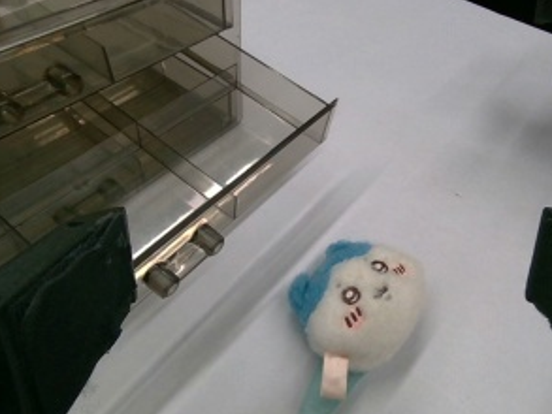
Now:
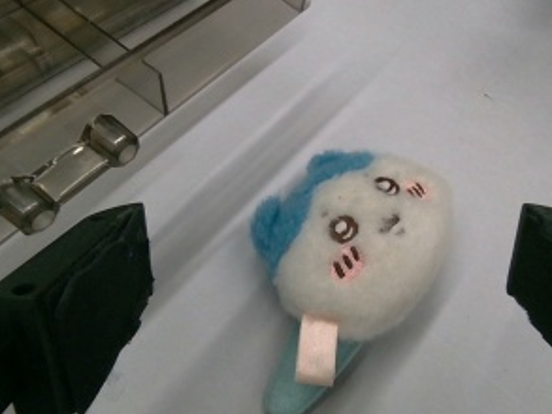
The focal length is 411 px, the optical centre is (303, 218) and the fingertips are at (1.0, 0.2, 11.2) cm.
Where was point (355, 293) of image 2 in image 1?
[359, 338]
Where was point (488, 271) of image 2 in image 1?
[457, 327]
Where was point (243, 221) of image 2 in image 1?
[282, 289]
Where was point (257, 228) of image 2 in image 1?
[293, 294]
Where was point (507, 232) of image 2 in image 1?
[472, 297]
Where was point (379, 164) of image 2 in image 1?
[374, 251]
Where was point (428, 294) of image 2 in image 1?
[409, 341]
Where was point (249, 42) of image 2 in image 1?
[287, 169]
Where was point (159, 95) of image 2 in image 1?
[232, 208]
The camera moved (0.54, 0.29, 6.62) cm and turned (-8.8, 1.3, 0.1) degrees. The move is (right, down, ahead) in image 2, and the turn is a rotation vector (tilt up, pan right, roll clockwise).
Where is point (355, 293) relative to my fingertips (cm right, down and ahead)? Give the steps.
Match in image 1: (359, 338)
Lens distortion: small
With the camera's turn undone = (359, 338) rotated by (8.8, -1.3, -0.1) degrees = (348, 272)
Parallax in y = 272 - 293 = -21 px
Pixels from centre = 272 - 218 = 54 px
Depth = (focal length * move down - pixels from centre * move ahead) / parallax = (411 * 0.29 - 54 * 6.62) / (-21) = (119.19 - 357.48) / (-21) = -238.29 / (-21) = 11.3 cm
Right of the camera = (x - centre x) * depth / focal length = (355 - 303) * 11.3 / 411 = 1.4 cm
Down from the camera = (y - centre y) * depth / focal length = (293 - 218) * 11.3 / 411 = 2.1 cm
Offset = (right, down, depth) - fingertips = (1.4, 2.1, 11.3) - (1.0, 0.2, 11.2) = (0.4, 1.9, 0.1) cm
Would closing now pinch that exact spot? no
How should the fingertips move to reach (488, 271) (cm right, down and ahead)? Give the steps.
Match in image 1: (457, 327)
Lens distortion: small
With the camera's turn undone = (457, 327) rotated by (8.8, -1.3, -0.1) degrees = (442, 261)
Parallax in x = 442 - 488 = -46 px
Pixels from centre = 442 - 303 = 139 px
Depth = (focal length * move right - pixels from centre * move ahead) / parallax = (411 * 0.54 - 139 * 6.62) / (-46) = (221.94 - 920.18) / (-46) = -698.24 / (-46) = 15.2 cm
Right of the camera = (x - centre x) * depth / focal length = (488 - 303) * 15.2 / 411 = 6.8 cm
Down from the camera = (y - centre y) * depth / focal length = (271 - 218) * 15.2 / 411 = 2.0 cm
Offset = (right, down, depth) - fingertips = (6.8, 2.0, 15.2) - (1.0, 0.2, 11.2) = (5.8, 1.8, 4.0) cm
Would closing now pinch that exact spot? no
